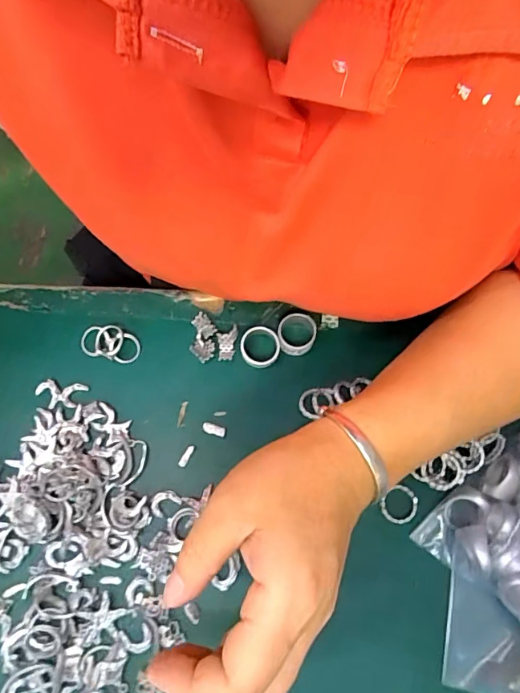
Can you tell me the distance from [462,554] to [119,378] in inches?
10.25

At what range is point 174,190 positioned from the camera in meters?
0.22

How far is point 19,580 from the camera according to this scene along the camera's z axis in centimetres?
28.9

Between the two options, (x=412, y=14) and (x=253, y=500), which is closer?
(x=412, y=14)

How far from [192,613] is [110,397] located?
0.15m

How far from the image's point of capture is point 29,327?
345 mm

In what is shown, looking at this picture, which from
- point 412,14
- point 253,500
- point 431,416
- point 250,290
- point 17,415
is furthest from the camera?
point 17,415

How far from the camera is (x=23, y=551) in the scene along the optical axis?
29.3cm

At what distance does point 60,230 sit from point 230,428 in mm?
1085

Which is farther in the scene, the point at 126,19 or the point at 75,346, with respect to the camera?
the point at 75,346

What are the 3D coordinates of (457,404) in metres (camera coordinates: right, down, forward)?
(0.098, 0.029, 0.226)

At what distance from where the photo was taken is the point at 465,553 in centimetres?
29.2

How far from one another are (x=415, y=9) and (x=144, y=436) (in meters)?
0.28

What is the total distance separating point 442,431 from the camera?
0.740 feet

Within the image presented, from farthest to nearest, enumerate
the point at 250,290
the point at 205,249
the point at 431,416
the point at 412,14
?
the point at 250,290 → the point at 205,249 → the point at 431,416 → the point at 412,14

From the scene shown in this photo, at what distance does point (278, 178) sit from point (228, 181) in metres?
0.03

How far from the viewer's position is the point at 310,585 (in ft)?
0.57

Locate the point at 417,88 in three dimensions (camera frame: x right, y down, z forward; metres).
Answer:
(0.055, -0.090, 0.159)

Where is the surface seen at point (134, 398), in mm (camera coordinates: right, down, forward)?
(-90, 37, 325)

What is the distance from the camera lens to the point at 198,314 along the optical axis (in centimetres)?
33.8

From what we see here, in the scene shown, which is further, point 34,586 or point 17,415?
point 17,415

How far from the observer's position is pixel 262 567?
0.593ft

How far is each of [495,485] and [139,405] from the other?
244 millimetres
